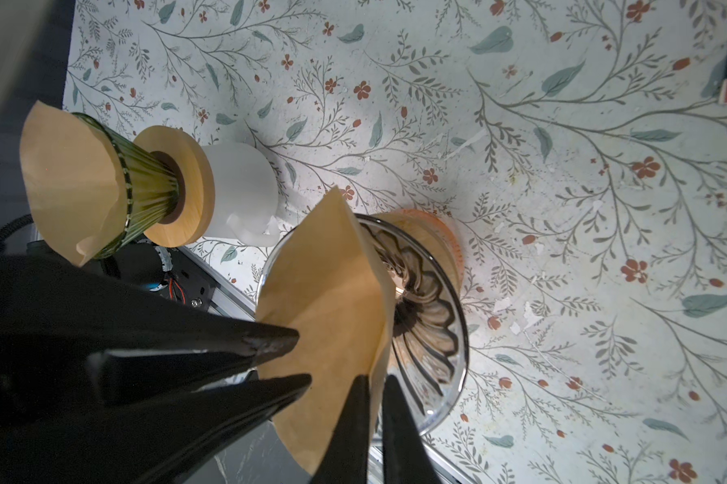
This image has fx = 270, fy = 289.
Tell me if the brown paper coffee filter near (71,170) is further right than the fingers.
Nope
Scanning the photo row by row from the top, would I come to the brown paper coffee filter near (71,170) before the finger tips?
Yep
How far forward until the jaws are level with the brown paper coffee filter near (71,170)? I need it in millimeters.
115 mm
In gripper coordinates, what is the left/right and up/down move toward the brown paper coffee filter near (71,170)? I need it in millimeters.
194 mm to the left; 43 mm up
